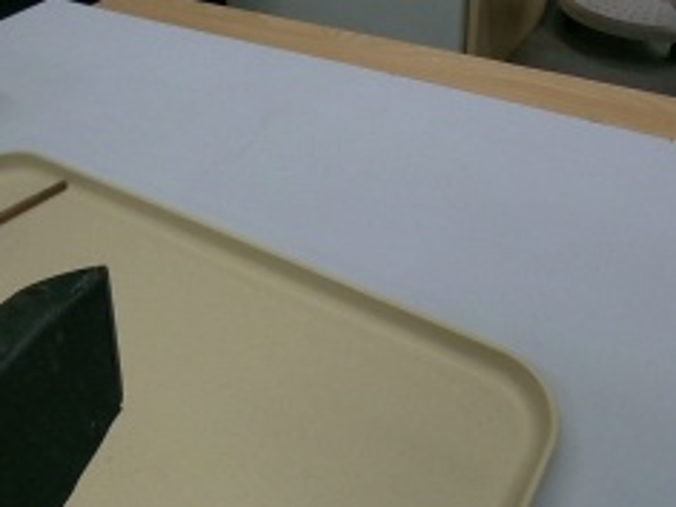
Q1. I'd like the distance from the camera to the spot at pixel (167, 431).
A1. about 25.1 cm

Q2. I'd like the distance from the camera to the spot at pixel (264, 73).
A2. about 48.2 cm

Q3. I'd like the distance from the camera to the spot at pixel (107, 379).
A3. about 9.0 cm

